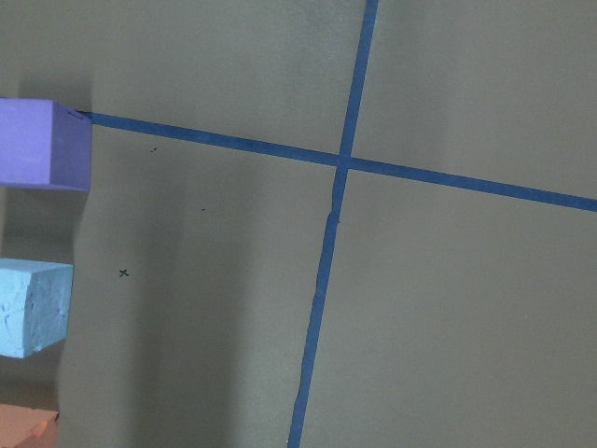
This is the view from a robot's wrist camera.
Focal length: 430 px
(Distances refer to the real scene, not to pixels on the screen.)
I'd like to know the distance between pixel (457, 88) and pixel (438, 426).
It comes to 0.289 m.
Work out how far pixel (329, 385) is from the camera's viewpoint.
That's 0.365 m.
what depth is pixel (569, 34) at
Its depth is about 0.370 m.
